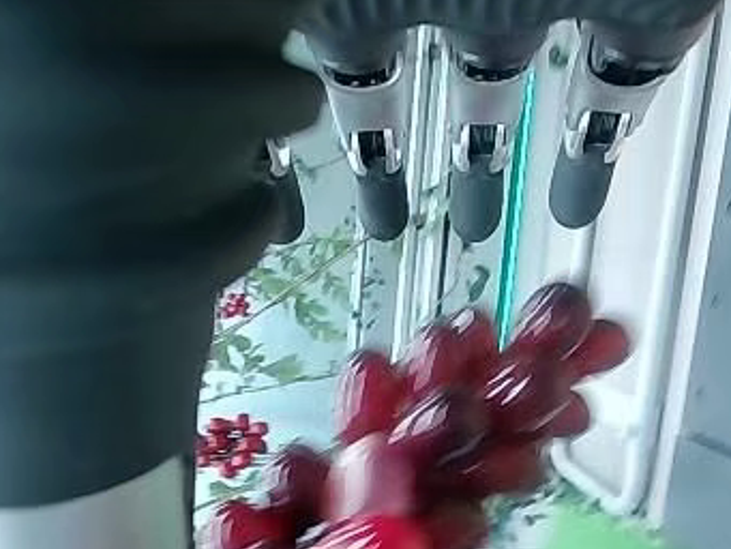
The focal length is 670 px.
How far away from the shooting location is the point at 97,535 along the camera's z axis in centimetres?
6.8

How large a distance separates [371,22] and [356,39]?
29 millimetres

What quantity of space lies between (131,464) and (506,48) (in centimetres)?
11.0

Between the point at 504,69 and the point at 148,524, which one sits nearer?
the point at 148,524

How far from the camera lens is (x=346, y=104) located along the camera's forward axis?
16.5cm

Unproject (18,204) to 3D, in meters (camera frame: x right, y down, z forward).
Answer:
(-0.026, -0.005, 0.054)

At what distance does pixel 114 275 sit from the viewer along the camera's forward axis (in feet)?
0.193

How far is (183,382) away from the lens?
69 millimetres

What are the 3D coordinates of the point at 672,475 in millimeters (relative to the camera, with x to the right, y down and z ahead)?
(352, 228, 737)

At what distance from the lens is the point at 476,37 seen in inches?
5.37

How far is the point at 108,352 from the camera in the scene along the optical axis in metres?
0.062

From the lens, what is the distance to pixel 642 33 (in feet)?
0.371

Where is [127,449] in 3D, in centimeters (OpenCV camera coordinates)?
(-2.4, 1.8, 6.7)

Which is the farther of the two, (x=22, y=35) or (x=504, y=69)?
(x=504, y=69)

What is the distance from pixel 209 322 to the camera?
0.226ft

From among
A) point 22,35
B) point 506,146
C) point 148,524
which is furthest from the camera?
point 506,146

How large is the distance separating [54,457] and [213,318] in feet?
0.067

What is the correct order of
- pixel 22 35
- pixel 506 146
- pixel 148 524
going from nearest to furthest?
pixel 22 35 < pixel 148 524 < pixel 506 146

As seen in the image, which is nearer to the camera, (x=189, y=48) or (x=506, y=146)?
(x=189, y=48)

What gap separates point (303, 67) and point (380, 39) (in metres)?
0.070

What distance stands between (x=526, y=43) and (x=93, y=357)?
112 mm

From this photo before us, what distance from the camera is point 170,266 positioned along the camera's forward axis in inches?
2.43

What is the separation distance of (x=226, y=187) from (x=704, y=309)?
758mm
